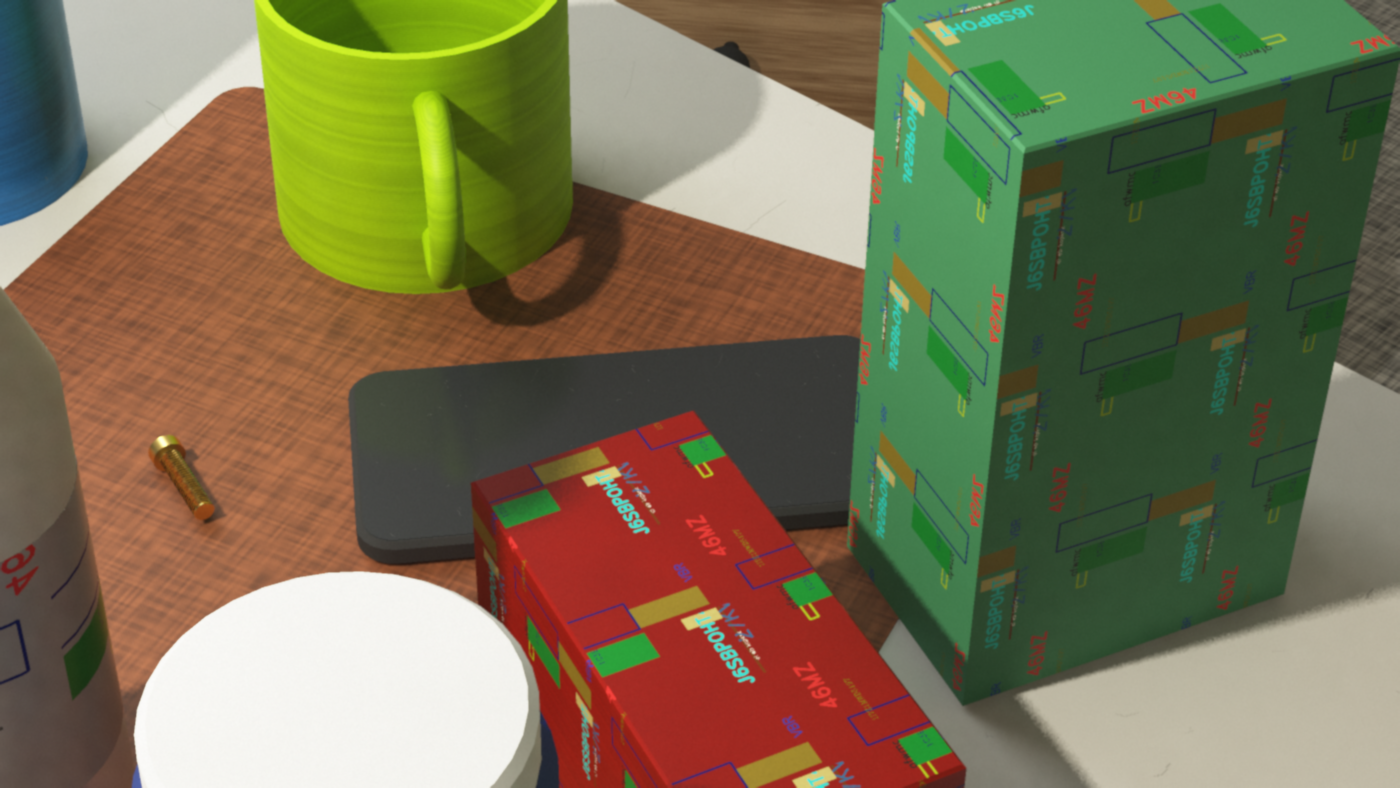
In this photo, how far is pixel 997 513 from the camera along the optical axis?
24.77 inches

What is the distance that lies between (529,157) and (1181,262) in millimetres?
242

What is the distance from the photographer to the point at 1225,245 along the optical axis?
605 millimetres

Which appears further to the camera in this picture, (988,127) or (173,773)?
(988,127)

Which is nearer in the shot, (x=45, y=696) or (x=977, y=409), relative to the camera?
(x=45, y=696)

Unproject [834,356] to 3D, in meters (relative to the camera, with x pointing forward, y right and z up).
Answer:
(0.762, 0.038, 0.011)

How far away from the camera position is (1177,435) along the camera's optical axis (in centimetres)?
64.1

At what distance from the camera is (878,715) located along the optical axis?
0.575 meters

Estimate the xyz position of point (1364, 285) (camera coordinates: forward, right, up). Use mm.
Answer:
(1993, 495, 81)

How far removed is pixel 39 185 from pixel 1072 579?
13.87 inches

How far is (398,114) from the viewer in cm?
75.2

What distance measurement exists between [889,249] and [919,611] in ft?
0.329

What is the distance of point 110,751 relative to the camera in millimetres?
603

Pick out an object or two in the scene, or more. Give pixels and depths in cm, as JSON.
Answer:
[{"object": "bolt", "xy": [180, 474], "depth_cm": 72.3}, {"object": "box", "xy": [1101, 313], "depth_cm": 60.1}]

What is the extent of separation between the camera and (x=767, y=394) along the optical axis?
749mm

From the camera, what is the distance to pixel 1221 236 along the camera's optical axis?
603mm

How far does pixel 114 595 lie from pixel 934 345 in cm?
22.8

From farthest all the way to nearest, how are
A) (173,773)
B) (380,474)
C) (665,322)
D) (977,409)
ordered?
(665,322) → (380,474) → (977,409) → (173,773)
